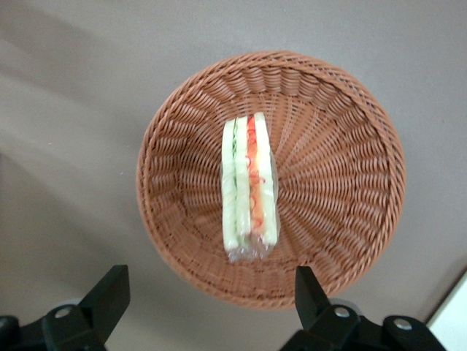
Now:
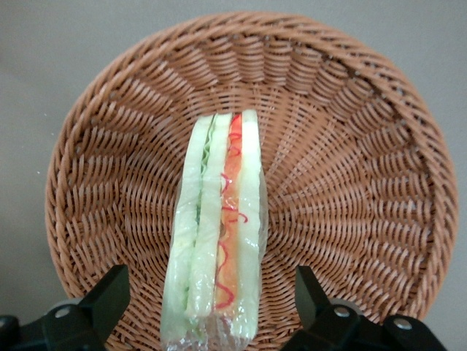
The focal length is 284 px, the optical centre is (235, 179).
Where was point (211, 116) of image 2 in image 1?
[233, 120]
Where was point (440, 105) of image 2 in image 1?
[394, 88]
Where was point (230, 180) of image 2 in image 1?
[251, 159]
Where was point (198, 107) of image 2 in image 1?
[224, 114]
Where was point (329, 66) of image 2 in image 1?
[306, 78]
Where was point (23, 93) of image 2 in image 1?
[106, 121]
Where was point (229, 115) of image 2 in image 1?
[245, 117]
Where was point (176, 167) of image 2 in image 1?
[215, 156]
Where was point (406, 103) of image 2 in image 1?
[359, 95]
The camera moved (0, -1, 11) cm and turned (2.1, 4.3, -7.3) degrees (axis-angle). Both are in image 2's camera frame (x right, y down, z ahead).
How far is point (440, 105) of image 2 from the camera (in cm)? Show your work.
In image 1: (394, 88)
Lens distortion: small
With the camera's turn undone = (394, 88) rotated by (-2.1, -4.3, 7.3) degrees = (375, 121)
Shift in x = 375 − 440 = -65 px
Pixels from centre = 375 − 235 = 140 px
Depth = (focal length × move right − pixels from centre × move ahead) ÷ shift = (284 × 0 − 140 × 11) ÷ (-65) = (0 − 1540) ÷ (-65) = -1540 ÷ (-65) = 23.7 cm
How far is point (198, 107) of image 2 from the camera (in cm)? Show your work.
In image 1: (224, 114)
Lens distortion: small
With the camera's turn undone = (224, 114) rotated by (-2.1, -4.3, 7.3) degrees = (210, 122)
Shift in y = 122 − 107 = 15 px
Pixels from centre = 122 − 179 = -57 px
Depth = (focal length × move down − pixels from centre × move ahead) ÷ shift = (284 × (-1) − (-57) × 11) ÷ 15 = (-284 − (-627)) ÷ 15 = 343 ÷ 15 = 22.9 cm
